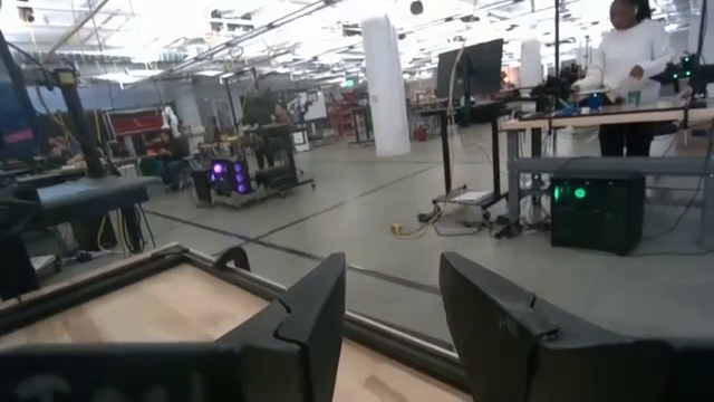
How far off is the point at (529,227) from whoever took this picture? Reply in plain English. Along the camera's viewing axis, the point at (529,227) is 2.94 meters out.
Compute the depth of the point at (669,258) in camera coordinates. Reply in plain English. In this image, the depth of the point at (669,258) is roughly 2.16 meters.
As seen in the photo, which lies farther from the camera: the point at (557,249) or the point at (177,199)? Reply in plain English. As for the point at (557,249) and the point at (177,199), the farther away is the point at (177,199).
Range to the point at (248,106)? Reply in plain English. From the look of it, the point at (248,106) is 5.16 meters from the camera.
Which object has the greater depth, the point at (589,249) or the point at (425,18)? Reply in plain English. Ranking the point at (589,249) and the point at (425,18) by depth, the farther comes out as the point at (425,18).
